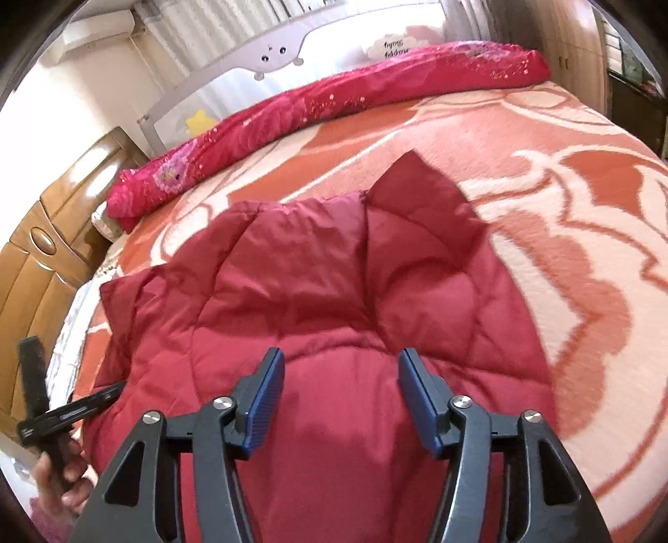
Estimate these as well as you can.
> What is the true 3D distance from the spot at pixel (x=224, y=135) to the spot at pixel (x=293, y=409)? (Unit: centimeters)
86.2 centimeters
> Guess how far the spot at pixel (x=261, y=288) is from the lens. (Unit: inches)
5.9 inches
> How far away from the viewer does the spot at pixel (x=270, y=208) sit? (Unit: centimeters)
18.3 centimeters
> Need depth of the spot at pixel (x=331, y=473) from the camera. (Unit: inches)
3.2 inches
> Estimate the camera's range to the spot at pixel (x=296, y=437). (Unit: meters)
0.093 meters
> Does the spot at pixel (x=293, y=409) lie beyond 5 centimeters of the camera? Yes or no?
yes
